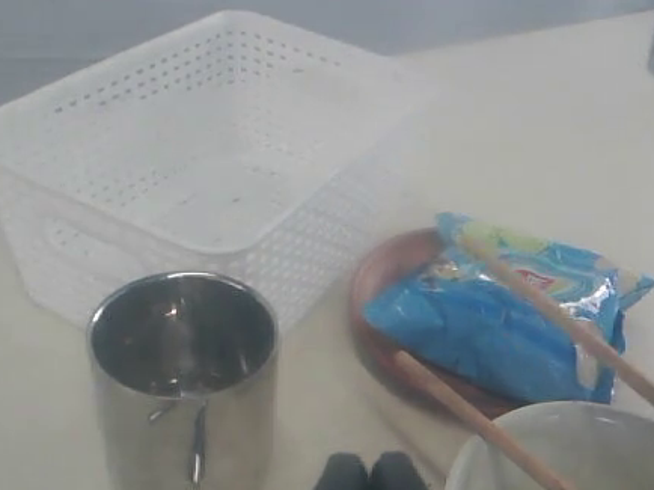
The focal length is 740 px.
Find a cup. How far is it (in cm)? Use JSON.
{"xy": [184, 343], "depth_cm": 30.7}
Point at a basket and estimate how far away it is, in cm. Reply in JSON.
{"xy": [234, 147], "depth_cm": 51.1}
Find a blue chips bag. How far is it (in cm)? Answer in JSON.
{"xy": [448, 312], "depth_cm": 33.7}
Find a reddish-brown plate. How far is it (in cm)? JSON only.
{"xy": [401, 255], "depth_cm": 41.1}
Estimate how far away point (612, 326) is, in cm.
33.9
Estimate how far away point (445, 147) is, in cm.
55.9
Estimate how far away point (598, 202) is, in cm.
52.0
